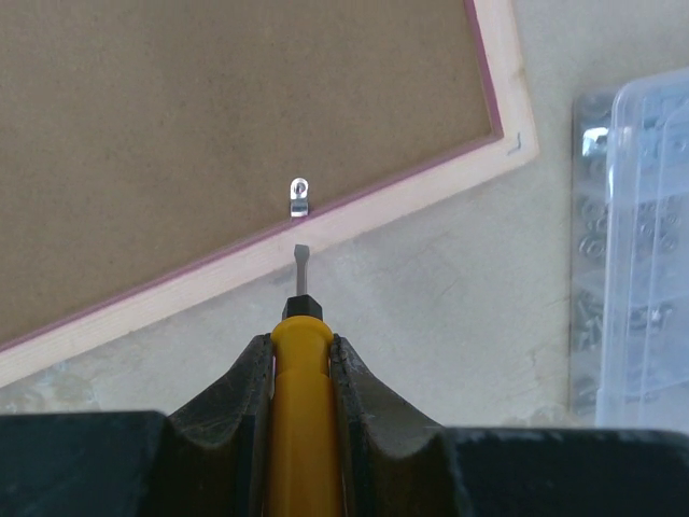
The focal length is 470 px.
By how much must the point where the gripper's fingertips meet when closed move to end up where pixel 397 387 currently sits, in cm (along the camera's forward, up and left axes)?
(11.8, -4.4, -4.2)

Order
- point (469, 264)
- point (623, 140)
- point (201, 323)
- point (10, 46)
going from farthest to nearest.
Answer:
1. point (469, 264)
2. point (201, 323)
3. point (623, 140)
4. point (10, 46)

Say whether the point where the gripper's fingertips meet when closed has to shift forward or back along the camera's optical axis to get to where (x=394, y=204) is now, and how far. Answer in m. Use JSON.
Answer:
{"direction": "forward", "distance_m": 0.063}

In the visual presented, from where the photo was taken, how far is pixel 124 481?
3.0 cm

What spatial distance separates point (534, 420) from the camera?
29.6 cm

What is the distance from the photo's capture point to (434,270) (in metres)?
0.24

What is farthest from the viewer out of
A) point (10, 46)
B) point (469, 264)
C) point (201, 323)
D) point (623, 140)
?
point (469, 264)

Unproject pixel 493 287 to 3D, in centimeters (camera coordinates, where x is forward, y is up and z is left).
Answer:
(25.5, -1.5, -7.9)

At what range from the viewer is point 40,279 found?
0.664 feet

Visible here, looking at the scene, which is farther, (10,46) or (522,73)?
(522,73)

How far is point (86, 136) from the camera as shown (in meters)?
0.19

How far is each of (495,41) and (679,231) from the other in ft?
0.39

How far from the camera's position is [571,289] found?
0.27m

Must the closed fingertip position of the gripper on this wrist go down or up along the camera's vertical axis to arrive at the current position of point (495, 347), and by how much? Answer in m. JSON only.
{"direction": "down", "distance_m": 0.022}

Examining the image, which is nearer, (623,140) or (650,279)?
(623,140)

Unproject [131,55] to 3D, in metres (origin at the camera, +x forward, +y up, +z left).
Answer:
(0.180, 0.081, 0.085)

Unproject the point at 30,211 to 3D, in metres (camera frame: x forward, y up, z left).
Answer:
(0.192, 0.020, 0.136)

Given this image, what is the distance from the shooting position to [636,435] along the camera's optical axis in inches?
1.36

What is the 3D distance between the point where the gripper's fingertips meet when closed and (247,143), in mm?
100

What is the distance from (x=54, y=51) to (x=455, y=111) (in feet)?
0.56

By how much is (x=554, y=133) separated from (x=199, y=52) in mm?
167

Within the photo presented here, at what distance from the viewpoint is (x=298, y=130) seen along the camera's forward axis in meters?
0.20

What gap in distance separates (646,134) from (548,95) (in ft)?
0.15

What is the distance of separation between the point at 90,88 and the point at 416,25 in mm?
137

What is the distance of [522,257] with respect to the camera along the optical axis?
0.25 metres

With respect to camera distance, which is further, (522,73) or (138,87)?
(522,73)

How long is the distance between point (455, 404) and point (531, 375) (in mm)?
48
